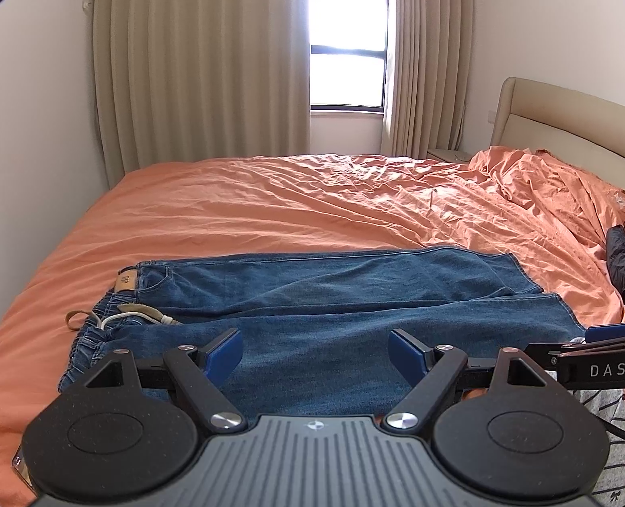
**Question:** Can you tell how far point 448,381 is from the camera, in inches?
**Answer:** 2.9 inches

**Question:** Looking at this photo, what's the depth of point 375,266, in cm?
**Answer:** 62.7 centimetres

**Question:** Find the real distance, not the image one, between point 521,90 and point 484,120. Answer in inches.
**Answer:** 19.5 inches

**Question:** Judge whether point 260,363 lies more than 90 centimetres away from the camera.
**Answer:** no

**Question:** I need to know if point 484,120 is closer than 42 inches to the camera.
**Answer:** no

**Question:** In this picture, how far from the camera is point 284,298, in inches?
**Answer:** 20.4 inches

